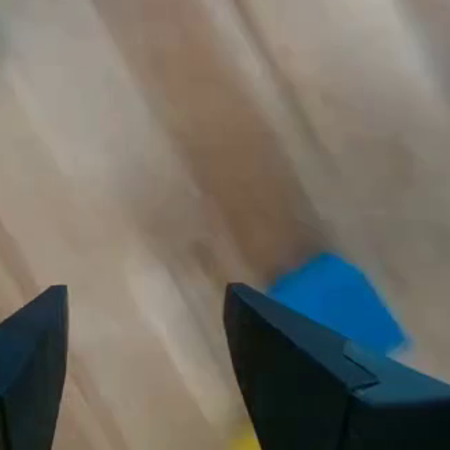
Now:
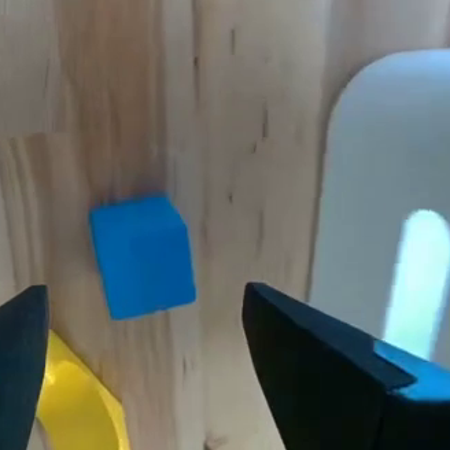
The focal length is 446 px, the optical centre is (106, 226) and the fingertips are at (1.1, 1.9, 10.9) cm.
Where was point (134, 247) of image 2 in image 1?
[317, 306]
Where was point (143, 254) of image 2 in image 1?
[329, 310]
